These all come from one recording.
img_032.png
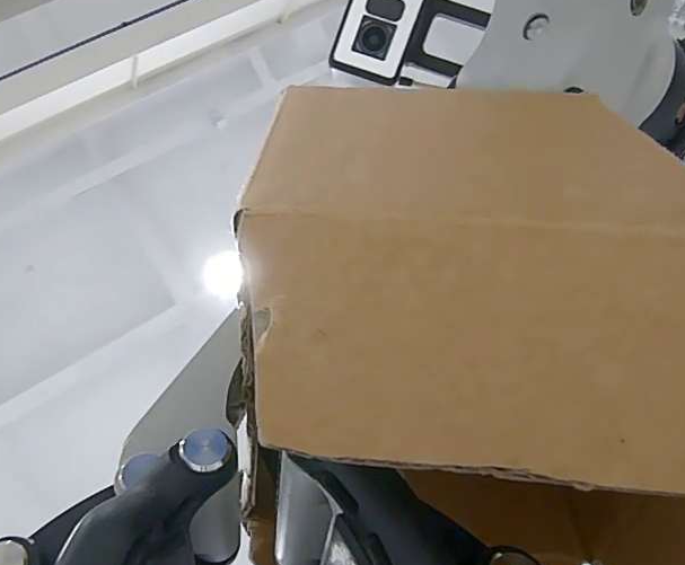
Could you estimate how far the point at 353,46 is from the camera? about 25.3 centimeters
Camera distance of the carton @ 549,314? about 8.4 centimeters
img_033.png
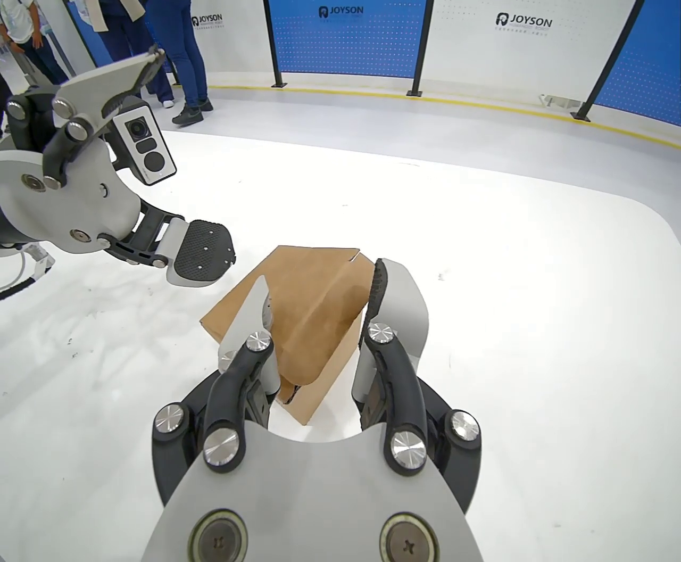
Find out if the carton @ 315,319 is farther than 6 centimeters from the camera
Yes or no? yes
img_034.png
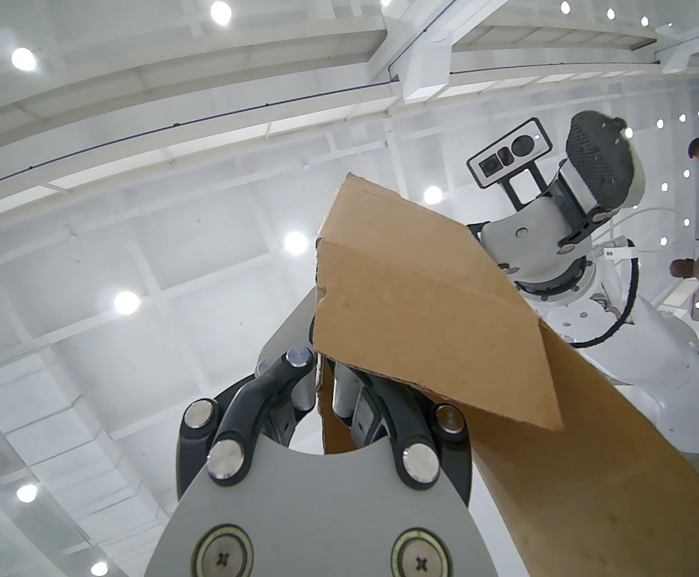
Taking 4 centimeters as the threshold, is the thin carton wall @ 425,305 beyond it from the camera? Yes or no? yes
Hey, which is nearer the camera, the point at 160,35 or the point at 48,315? the point at 160,35
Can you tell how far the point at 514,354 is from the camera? about 7.7 centimeters
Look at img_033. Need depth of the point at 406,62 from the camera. about 222.6 centimeters
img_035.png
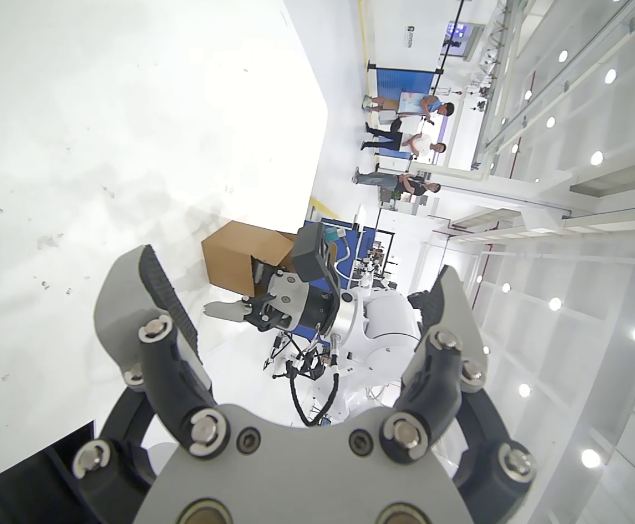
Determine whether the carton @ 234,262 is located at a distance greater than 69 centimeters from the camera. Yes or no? no
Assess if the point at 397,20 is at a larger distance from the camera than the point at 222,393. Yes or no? yes
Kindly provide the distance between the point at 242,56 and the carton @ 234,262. about 28.1 centimeters
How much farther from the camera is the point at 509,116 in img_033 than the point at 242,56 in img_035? 173.0 centimeters
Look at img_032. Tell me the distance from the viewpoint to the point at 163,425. about 9.1 centimeters
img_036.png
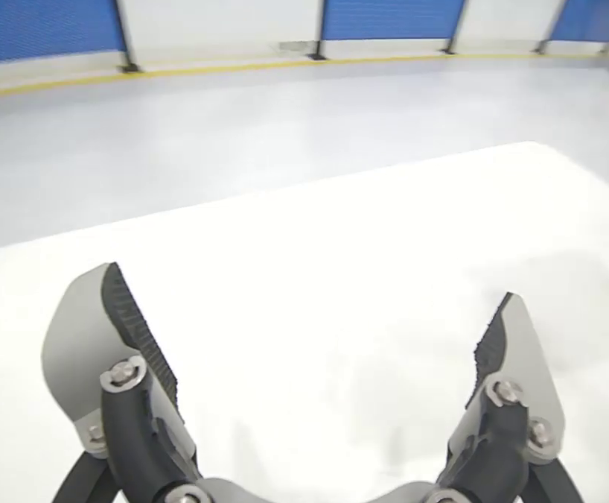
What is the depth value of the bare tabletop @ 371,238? about 42.7 centimeters
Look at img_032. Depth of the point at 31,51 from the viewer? about 318.1 centimeters
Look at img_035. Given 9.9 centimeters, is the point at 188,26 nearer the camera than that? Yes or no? no
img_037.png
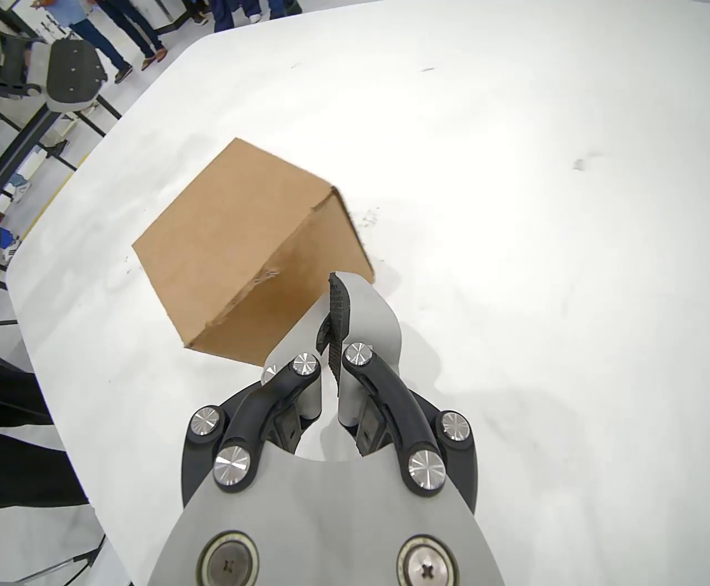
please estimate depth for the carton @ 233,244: about 11.2 centimeters
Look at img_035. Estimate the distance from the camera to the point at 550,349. about 462.6 centimeters
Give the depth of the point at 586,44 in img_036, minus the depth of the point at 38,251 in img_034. 94.3 centimeters
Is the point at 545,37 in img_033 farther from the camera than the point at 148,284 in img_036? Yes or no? yes
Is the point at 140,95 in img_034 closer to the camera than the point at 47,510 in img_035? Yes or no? no
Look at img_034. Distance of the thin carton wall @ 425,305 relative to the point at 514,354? about 3.1 centimeters
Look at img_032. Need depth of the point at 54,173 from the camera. about 343.0 centimeters
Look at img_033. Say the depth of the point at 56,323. about 27.4 centimeters
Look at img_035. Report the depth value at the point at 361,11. about 305.8 centimeters
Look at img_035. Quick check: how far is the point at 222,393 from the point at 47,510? about 187.3 centimeters
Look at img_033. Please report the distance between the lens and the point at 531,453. about 17.2 centimeters
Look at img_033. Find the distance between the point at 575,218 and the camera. about 30.6 centimeters
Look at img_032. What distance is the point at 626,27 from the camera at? about 17.6 centimeters
